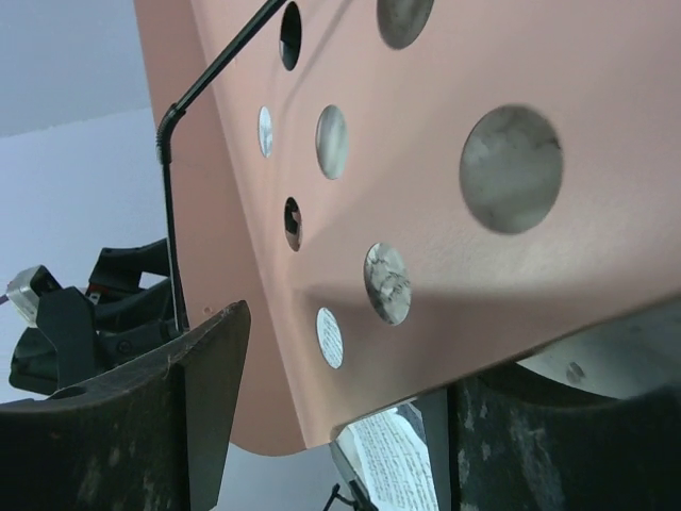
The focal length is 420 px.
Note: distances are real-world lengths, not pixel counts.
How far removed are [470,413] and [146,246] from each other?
493 millimetres

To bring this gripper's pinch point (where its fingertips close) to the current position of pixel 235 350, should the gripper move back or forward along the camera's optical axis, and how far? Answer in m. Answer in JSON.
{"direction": "back", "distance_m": 0.022}

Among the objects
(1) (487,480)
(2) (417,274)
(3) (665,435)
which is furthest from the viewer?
(2) (417,274)

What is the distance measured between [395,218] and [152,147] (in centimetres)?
85.9

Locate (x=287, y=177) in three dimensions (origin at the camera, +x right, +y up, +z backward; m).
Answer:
(-0.022, 0.032, -0.163)

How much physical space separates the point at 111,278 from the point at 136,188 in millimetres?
422

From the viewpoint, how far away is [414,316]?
0.331 ft

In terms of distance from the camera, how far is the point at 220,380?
112 mm

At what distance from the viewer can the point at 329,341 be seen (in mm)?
147

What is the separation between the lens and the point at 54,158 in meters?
0.79

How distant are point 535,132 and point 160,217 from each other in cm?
86.0

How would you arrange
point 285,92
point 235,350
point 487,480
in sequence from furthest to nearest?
1. point 285,92
2. point 235,350
3. point 487,480

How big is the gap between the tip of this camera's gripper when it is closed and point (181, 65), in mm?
175

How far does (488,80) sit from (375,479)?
19.44 inches

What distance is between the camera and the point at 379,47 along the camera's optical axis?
10.2cm

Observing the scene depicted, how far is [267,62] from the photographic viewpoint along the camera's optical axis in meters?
0.17

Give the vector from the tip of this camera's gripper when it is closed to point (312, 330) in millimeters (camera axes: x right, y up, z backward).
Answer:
(-6, -8, -11)

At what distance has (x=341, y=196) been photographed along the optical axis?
0.13 metres

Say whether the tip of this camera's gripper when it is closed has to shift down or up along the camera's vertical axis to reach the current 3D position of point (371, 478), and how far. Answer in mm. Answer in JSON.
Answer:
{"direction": "down", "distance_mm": 243}

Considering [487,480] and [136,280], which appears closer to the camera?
[487,480]

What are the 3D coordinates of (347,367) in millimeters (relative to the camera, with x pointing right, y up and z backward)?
(1, -36, -137)

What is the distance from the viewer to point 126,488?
2.64 inches

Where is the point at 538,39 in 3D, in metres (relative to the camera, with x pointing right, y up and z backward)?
(0.030, 0.034, -0.064)

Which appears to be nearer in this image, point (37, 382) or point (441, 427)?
point (441, 427)

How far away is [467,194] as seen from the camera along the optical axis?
81 mm

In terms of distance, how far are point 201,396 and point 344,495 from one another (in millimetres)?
700

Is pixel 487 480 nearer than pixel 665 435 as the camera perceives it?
No
